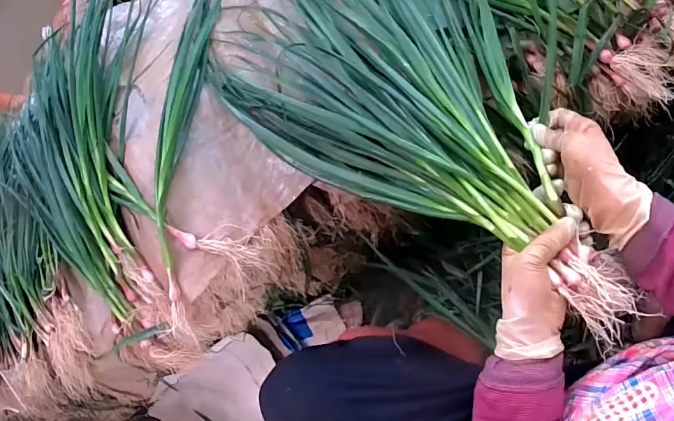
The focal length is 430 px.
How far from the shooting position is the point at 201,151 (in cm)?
56.1

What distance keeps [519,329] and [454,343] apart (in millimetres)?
312

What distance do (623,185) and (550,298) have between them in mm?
125

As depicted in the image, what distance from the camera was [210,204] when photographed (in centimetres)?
54.5

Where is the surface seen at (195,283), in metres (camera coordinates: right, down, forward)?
(-0.180, 0.085, 0.510)

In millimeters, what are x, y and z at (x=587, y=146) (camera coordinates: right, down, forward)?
(227, -63, 344)

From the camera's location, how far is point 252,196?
22.11 inches

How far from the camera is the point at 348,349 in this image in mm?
483

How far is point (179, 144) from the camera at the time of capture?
0.555 m

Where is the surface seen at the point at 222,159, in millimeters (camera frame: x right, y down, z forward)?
(-157, -68, 563)

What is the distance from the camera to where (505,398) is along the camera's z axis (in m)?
0.339

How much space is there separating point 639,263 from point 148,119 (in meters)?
0.623

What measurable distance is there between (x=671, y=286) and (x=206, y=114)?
23.38 inches

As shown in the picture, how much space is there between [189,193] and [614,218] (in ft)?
1.625

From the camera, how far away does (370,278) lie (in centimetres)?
73.9

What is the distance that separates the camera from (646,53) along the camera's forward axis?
39.9 cm

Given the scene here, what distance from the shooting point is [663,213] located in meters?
0.297

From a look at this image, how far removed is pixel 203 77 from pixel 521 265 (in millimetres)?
497
